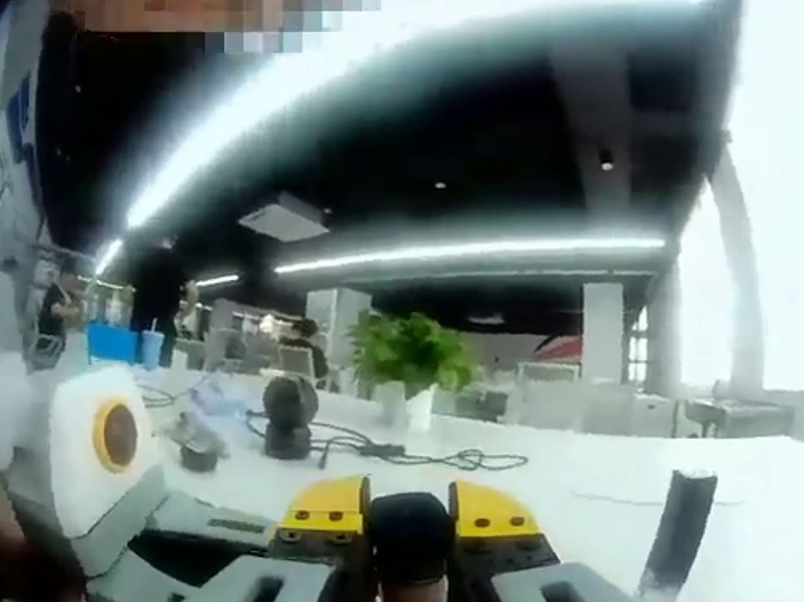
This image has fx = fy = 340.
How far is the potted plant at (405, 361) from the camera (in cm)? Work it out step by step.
Actual span ≈ 24.9 cm
Edge pixels: (374, 394), (439, 325)
Span in pixels = √((439 − 374)² + (394 − 325)²) = 95 px
Depth = focal length × actual span / span in pixels = 340 × 24.9 / 95 = 89.1 cm
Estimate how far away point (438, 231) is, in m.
3.86
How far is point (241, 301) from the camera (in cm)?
468.2
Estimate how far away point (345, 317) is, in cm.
442.2
